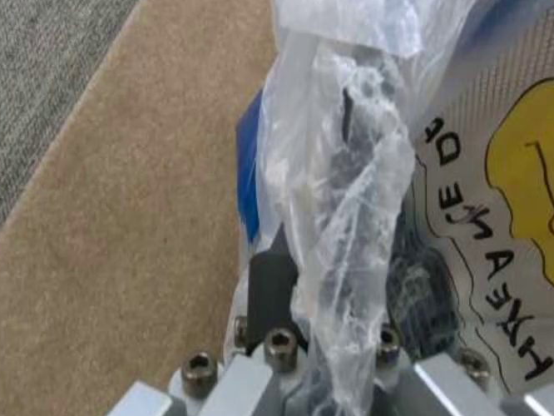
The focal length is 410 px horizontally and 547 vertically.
the surface at x=136, y=82 / the surface at x=500, y=56 distance ... 35 centimetres
the surface at x=30, y=288 minus the surface at x=479, y=116 depth ... 13 centimetres
measured depth of the surface at x=500, y=56 ... 19 centimetres
the surface at x=45, y=240 compared to the surface at x=136, y=82, nearer ... the surface at x=45, y=240
more distant of the surface at x=535, y=136 / the surface at x=220, y=247 ... the surface at x=220, y=247
the surface at x=45, y=240 / the surface at x=535, y=136 distance ... 37 centimetres
